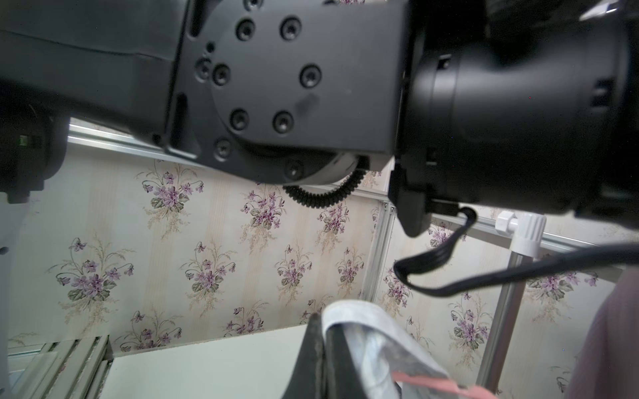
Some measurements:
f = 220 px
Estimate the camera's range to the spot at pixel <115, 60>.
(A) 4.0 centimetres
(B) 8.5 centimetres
(B)

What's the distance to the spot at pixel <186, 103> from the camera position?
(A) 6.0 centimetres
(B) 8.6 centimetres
(B)

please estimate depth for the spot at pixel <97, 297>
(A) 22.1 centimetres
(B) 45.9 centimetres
(B)

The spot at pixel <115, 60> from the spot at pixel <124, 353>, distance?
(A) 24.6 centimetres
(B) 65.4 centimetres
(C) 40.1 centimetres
(B)

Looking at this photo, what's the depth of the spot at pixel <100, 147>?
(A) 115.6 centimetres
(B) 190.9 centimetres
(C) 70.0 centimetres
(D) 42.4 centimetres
(D)

